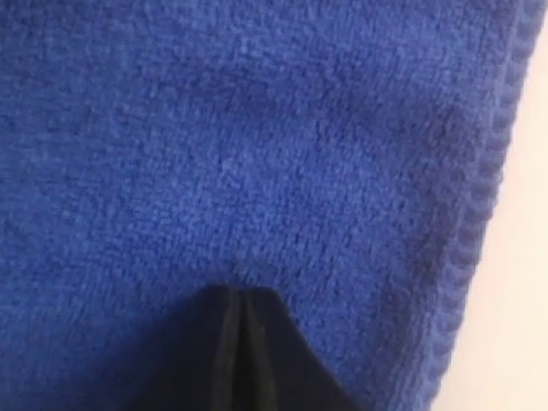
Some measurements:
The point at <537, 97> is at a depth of 13.4 cm.
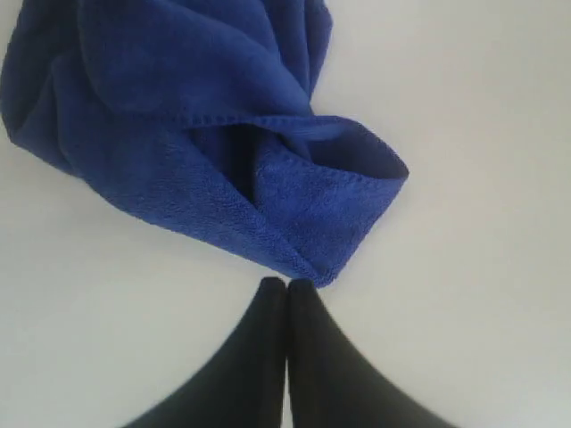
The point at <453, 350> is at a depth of 23.6 cm.
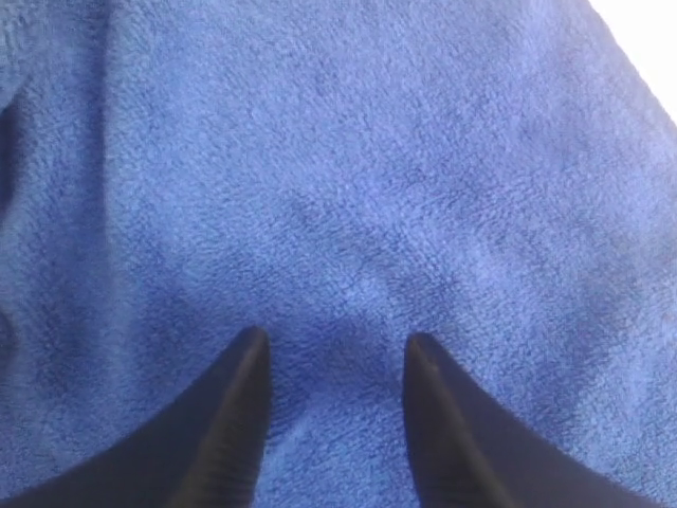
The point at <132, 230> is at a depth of 12.3 cm.
